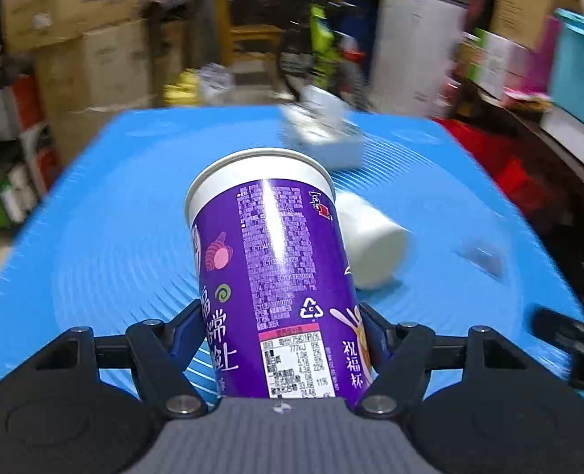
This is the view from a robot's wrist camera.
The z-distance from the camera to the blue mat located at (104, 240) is 30.2 cm.
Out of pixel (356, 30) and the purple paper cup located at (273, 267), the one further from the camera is pixel (356, 30).
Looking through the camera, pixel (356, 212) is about 26.9 cm away.
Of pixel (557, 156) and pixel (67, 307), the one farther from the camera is pixel (557, 156).
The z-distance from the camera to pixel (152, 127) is 49.7 cm.
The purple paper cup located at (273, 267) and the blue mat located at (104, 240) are 26.6 cm apart.
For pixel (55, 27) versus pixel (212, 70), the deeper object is pixel (212, 70).
